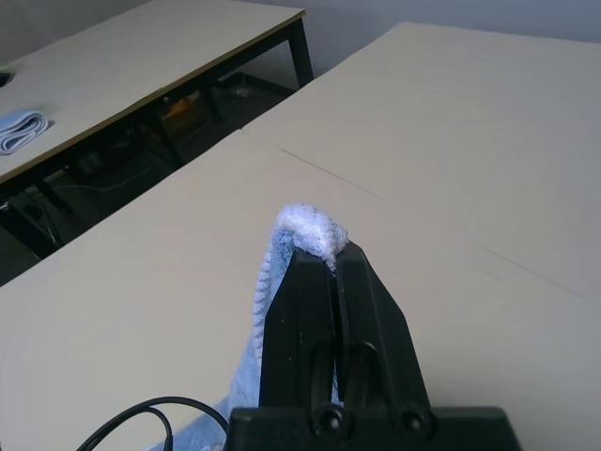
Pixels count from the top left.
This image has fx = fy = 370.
**Find a folded pale cloth. Give the pixel, then the depth in mm. Answer 'missing' if you can't see it.**
(20, 130), 915 millimetres

**Could you figure out which of point (424, 291) and point (246, 52) is farther away?**
When point (424, 291) and point (246, 52) are compared by camera distance, the farther is point (246, 52).

**How much distance separates the camera from point (425, 202)? A rough figure will do.**
The distance from the camera to point (425, 202) comes out to 454 millimetres.

